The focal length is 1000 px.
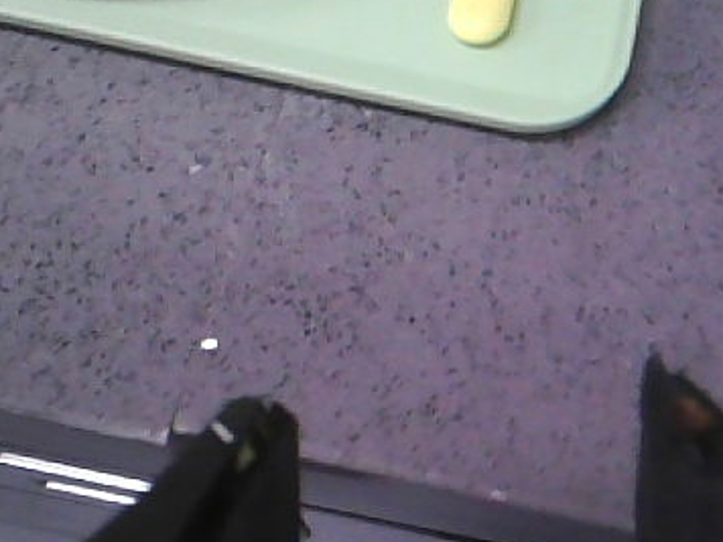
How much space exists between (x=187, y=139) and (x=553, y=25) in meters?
0.13

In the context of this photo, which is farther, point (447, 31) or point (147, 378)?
point (447, 31)

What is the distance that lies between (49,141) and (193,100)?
4.8 cm

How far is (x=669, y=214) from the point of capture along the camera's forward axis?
31.6 cm

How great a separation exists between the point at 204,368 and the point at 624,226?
13.8cm

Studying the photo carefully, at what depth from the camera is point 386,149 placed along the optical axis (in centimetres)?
33.0

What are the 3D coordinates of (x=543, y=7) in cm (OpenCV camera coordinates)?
(6.4, -9.3, 34.5)

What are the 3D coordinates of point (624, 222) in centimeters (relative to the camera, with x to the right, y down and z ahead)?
(8.4, -1.5, 31.6)

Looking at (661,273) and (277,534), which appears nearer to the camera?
(277,534)

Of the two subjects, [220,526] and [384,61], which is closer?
[220,526]

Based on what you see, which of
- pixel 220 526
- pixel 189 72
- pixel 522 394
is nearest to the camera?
pixel 220 526

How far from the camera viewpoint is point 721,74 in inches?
13.16

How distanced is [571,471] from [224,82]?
0.561 ft

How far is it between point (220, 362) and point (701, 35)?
19.8 cm

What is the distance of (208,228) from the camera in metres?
0.32

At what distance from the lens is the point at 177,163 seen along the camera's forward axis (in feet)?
1.09

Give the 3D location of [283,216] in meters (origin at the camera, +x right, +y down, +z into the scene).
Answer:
(-0.025, -0.018, 0.323)

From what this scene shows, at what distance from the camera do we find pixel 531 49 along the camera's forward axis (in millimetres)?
339

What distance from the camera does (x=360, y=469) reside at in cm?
29.3

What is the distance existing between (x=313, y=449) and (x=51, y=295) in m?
0.09

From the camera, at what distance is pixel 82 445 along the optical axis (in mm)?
317

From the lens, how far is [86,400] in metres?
0.30

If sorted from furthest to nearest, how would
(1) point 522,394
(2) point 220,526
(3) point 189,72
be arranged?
(3) point 189,72, (1) point 522,394, (2) point 220,526
